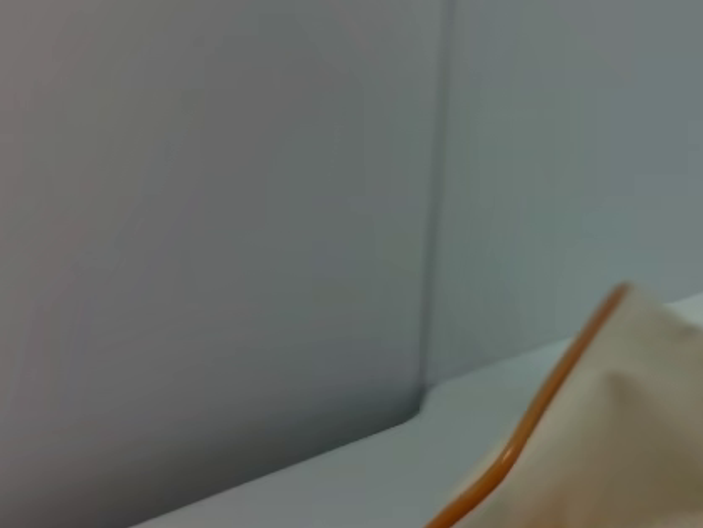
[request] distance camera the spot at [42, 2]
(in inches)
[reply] Looks like 13 inches.
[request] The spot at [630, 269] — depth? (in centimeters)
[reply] Its depth is about 67 centimeters.
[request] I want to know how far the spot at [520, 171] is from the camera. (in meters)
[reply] Its depth is about 0.55 meters.
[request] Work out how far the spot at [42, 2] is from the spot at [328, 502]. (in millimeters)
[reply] I get 211 millimeters.
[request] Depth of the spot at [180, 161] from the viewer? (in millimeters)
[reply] Depth: 387 millimeters.
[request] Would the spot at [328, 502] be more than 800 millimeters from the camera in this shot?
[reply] no
